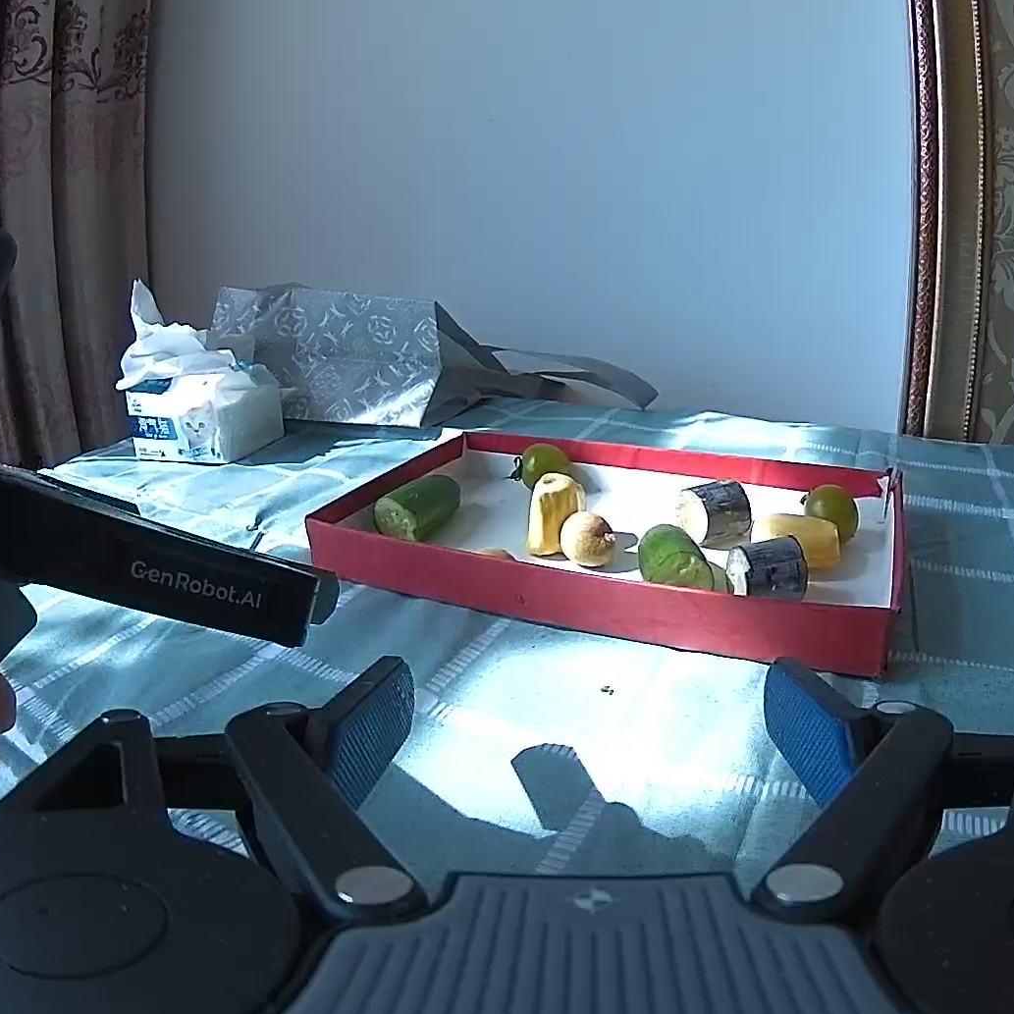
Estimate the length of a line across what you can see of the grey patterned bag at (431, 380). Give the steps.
True span ~ 10.7 cm
Opposite edges: (428, 424), (438, 304)
Span in the image = sqrt((438 - 428)**2 + (424 - 304)**2) = 120 px
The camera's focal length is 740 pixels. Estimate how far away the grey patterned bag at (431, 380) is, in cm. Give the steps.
Depth = focal length * true span / span in the image = 740 * 10.7 / 120 = 66.0 cm
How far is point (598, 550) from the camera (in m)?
0.399
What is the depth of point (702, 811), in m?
0.235
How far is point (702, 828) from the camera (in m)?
0.227
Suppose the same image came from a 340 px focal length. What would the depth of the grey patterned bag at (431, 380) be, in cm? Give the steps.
Depth = focal length * true span / span in the image = 340 * 10.7 / 120 = 30.3 cm
